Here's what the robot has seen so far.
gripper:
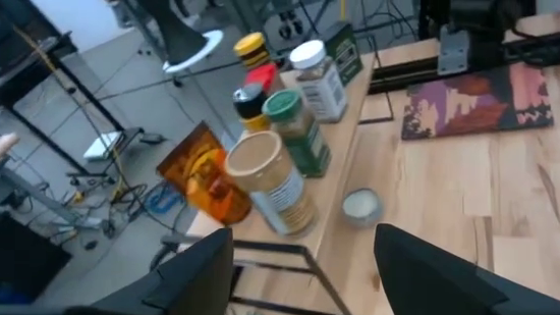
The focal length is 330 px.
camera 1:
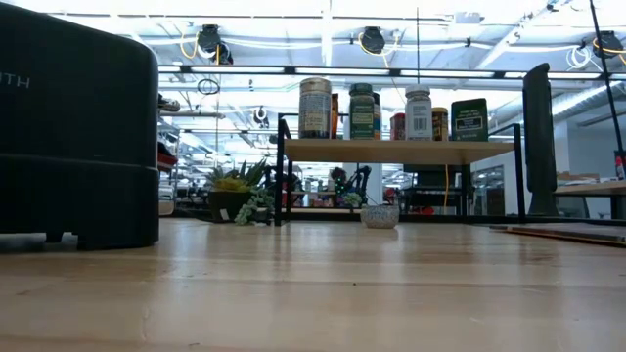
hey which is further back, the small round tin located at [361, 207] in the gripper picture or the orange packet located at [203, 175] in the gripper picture The small round tin.
